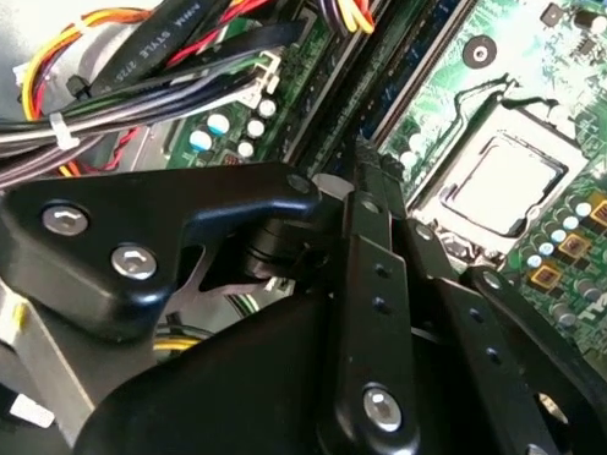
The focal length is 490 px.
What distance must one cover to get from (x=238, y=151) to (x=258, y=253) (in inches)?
3.08

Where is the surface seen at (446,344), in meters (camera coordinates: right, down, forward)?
(0.026, 0.021, 0.087)

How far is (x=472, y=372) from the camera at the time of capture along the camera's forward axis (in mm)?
76

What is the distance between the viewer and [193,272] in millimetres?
96

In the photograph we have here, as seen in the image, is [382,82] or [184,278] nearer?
[184,278]

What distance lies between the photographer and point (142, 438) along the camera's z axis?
0.055 metres

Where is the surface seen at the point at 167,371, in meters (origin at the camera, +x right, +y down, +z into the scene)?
(-0.017, 0.018, 0.064)

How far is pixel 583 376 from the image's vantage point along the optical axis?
0.095 metres

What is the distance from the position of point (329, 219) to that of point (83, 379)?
0.067 meters

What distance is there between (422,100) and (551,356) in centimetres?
10.4

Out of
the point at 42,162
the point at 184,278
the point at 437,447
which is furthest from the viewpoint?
the point at 42,162

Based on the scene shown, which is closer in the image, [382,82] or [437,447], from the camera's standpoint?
[437,447]

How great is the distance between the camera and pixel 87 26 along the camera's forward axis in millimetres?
158

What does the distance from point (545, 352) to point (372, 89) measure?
104mm

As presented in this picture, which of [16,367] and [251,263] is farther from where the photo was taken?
[251,263]

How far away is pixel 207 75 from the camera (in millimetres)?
123

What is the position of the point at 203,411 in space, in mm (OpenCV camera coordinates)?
(-12, 22, 61)

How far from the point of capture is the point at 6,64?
0.191 meters

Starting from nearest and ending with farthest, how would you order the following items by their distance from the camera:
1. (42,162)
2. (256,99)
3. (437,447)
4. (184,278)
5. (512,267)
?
(437,447)
(184,278)
(42,162)
(256,99)
(512,267)

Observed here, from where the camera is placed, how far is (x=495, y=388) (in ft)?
0.244

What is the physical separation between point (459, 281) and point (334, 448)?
2.69 inches

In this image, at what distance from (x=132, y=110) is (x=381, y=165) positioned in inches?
2.96

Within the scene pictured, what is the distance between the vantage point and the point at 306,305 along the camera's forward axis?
0.282 ft
